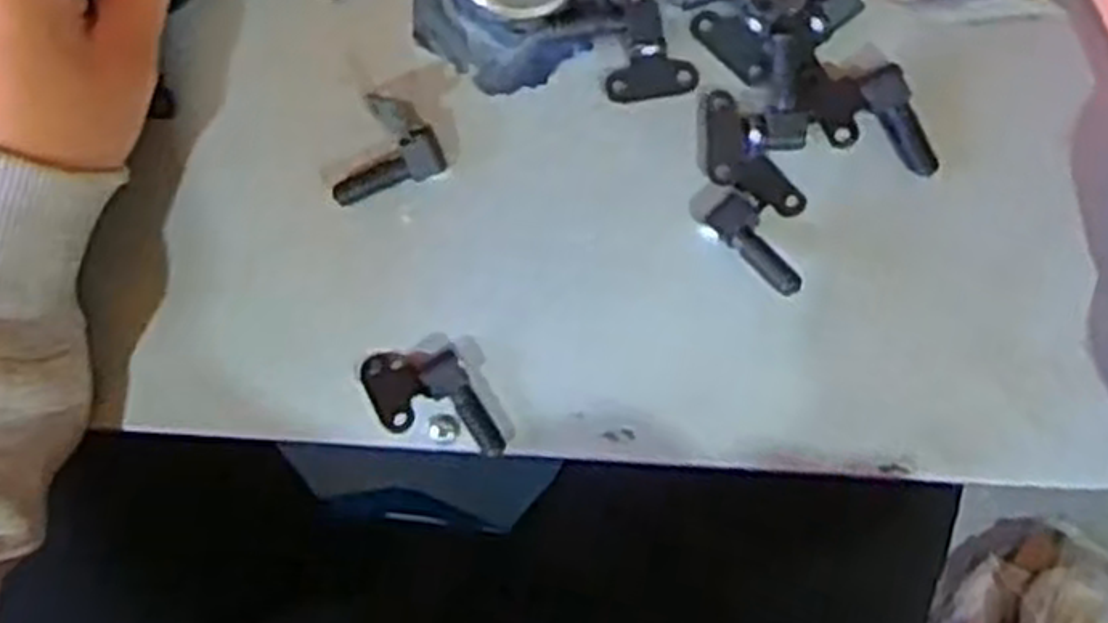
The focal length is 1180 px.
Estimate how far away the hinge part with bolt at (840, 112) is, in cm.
36.2
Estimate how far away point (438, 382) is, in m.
0.358
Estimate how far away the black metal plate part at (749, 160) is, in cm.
36.8
